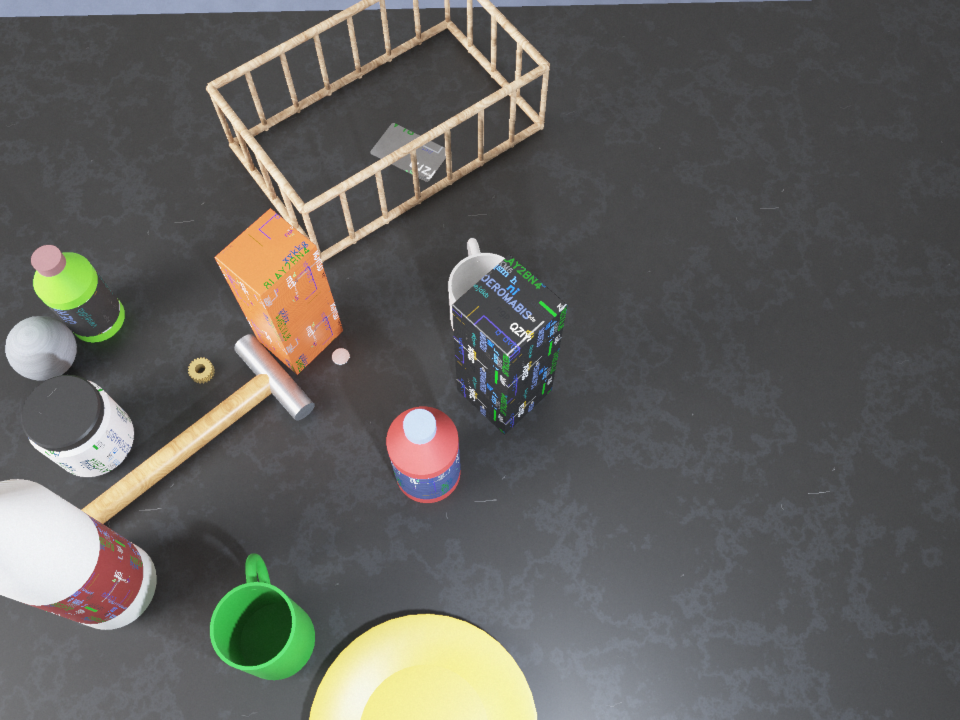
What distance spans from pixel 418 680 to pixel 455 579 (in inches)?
4.10

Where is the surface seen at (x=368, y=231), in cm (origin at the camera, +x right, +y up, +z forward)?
(-13.2, 15.2, 110.7)

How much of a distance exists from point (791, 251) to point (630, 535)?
0.399 meters

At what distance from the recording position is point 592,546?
96.7 cm

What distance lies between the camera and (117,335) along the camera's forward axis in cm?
106.4

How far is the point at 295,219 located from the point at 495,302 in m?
0.354

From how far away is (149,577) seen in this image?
36.76 inches

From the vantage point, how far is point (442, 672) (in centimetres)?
91.4

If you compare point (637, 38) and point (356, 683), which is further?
point (637, 38)

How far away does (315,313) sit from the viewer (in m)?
0.982

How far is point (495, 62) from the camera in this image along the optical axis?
3.885 feet

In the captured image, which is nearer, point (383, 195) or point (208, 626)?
point (208, 626)

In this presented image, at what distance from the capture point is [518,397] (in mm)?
945

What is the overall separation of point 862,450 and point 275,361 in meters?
0.644

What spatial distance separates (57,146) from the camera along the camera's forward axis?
116.7cm

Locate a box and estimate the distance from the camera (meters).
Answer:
(507, 342), 0.828 meters

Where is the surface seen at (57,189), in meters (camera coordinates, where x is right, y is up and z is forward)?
(-0.516, 0.208, 1.142)

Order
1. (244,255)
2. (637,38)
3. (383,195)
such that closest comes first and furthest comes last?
(244,255), (383,195), (637,38)
